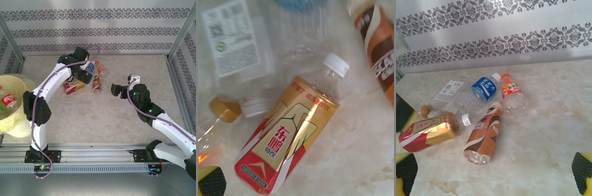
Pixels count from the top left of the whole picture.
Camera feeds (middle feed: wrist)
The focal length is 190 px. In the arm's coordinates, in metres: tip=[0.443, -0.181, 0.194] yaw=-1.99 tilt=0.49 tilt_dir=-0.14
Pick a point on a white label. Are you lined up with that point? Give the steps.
White label: pixel (237, 41)
Where the gripper would land: (337, 134)
Gap right in the picture ≈ -0.119 m
Gap up in the picture ≈ 0.115 m
Picture right, in the arm's axes = (cos(yaw), sin(yaw)) = (cos(-1.99), sin(-1.99)) = (-0.407, -0.913)
Picture up, in the arm's axes = (-sin(yaw), cos(yaw)) = (0.913, -0.407)
Move = gap right × picture right + gap up × picture up = -0.119 × (-0.407, -0.913) + 0.115 × (0.913, -0.407) = (0.153, 0.062) m
Goal = tip + move = (0.443, -0.181) + (0.153, 0.062) = (0.596, -0.119) m
Distance to move = √(0.153² + 0.062²) = 0.165 m
Lined up (within 0.02 m)? 0.165 ≥ 0.02, so no
